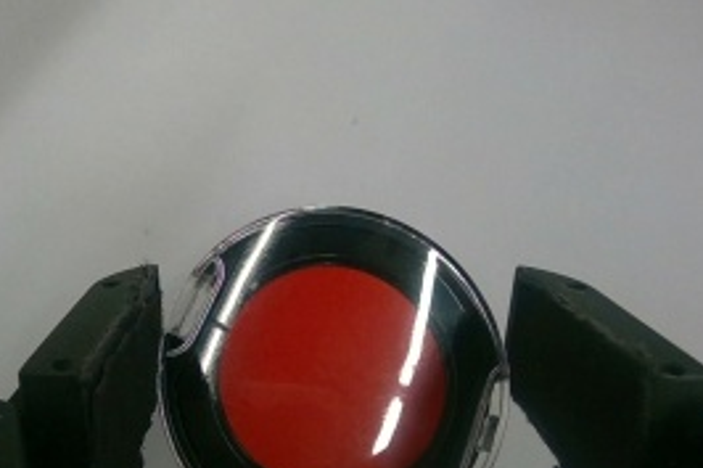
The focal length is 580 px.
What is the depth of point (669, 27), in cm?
21.5
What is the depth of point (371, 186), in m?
0.171
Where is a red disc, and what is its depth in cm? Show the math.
Location: (329, 360)
Opposite edges: (230, 329), (434, 431)
Span in pixels = √((434 − 230)² + (431 − 329)²) = 228 px
Physical span ≈ 3.3 cm
Distance from the camera = focal length × physical span ÷ span in pixels = 580 × 3.3 ÷ 228 = 8.4 cm
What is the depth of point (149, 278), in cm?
9.4
